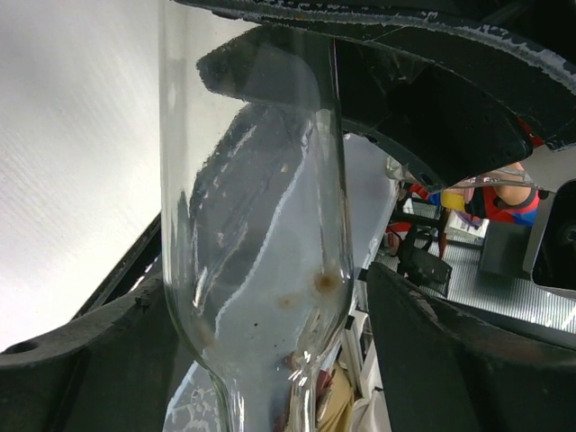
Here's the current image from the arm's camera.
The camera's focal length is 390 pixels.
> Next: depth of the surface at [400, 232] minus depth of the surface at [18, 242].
About 165.5 inches
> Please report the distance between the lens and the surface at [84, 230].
About 9.0 inches
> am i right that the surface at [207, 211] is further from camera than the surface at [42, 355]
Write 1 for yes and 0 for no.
1
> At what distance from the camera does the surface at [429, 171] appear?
About 6.9 inches
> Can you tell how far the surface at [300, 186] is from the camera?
About 4.4 inches
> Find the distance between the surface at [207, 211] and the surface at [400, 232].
About 176.7 inches
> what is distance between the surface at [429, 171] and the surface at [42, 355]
About 6.3 inches
